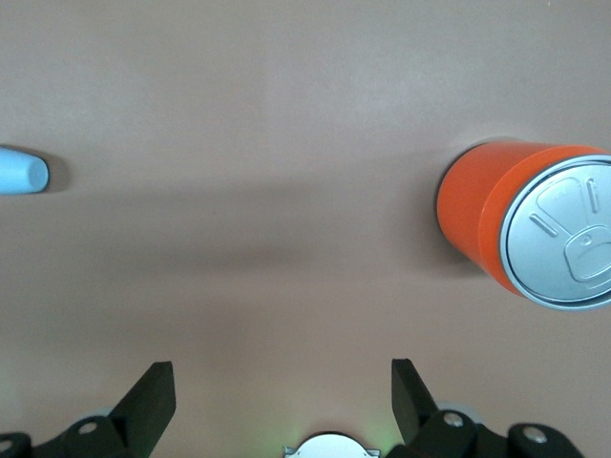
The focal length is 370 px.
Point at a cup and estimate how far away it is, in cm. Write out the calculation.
Location: (20, 172)
Edges: (25, 153), (25, 194)
Apparent span = 194 - 153 = 41 px
Physical span ≈ 6.3 cm
Depth = focal length * physical span / apparent span = 370 * 6.3 / 41 = 56.9 cm
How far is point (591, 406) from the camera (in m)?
0.65
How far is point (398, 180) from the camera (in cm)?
57.0
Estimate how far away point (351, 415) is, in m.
0.69
